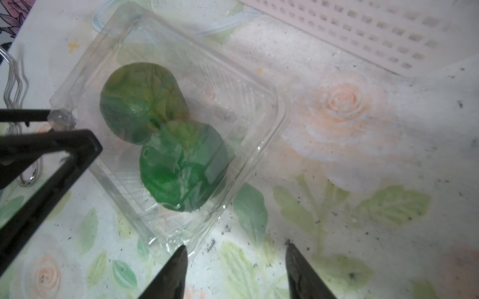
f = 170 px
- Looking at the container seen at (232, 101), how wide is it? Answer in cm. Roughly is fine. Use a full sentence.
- The container seen at (232, 101) is roughly 20 centimetres across.
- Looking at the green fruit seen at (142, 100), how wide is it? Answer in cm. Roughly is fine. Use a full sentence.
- The green fruit seen at (142, 100) is roughly 7 centimetres across.
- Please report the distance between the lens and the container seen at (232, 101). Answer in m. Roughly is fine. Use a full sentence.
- The container seen at (232, 101) lies at roughly 0.18 metres from the camera.
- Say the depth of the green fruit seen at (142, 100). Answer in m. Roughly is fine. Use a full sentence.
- In camera coordinates, the green fruit seen at (142, 100) has a depth of 0.14 metres.
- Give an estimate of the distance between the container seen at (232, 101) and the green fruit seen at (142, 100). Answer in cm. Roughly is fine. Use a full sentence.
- A string stretched from the container seen at (232, 101) to the green fruit seen at (142, 100) would measure 9 centimetres.
